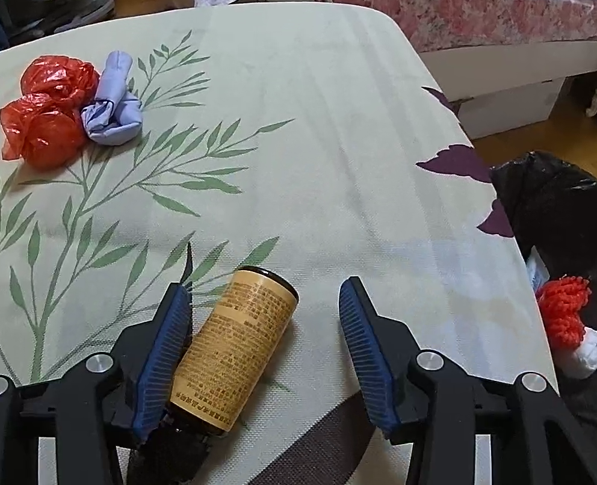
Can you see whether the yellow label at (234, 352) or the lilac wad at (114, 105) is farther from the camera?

Probably the lilac wad.

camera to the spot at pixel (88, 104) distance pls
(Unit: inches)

Around 6.9 inches.

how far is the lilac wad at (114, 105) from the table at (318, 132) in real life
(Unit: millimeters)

I get 110 millimeters.

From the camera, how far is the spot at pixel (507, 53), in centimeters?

I'd say 77.5 centimeters.

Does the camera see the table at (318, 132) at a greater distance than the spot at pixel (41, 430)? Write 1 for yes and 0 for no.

1

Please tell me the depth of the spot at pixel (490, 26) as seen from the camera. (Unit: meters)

Maybe 0.676 meters.

